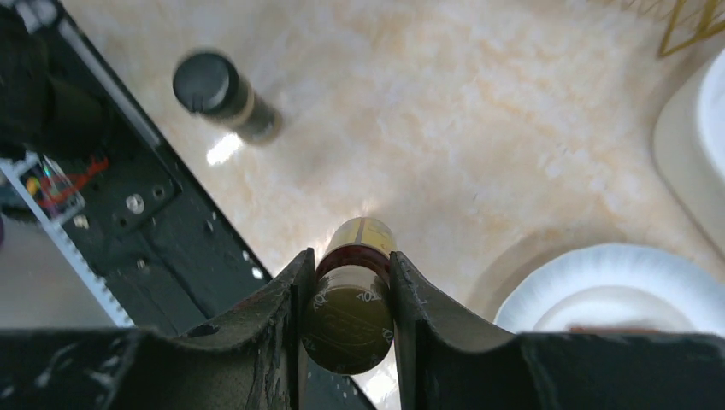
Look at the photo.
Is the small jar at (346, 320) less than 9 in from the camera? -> Yes.
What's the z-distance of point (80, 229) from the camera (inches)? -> ~12.7 in.
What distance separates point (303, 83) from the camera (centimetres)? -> ~32.6 cm.
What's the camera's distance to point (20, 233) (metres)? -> ~0.326 m.
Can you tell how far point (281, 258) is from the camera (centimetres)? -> ~32.0 cm.
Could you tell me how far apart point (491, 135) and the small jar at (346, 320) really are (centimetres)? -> ~26.3 cm.
